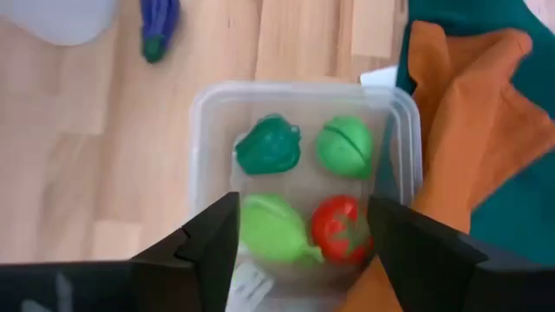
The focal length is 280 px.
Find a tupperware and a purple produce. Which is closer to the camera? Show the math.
Tupperware: at (208, 113), depth ≈ 21.1 cm
Purple produce: at (159, 25), depth ≈ 25.0 cm
Depths: 21.1 < 25.0
Answer: tupperware
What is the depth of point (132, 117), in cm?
26.9
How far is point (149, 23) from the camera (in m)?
0.248
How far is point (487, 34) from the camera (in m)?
0.266
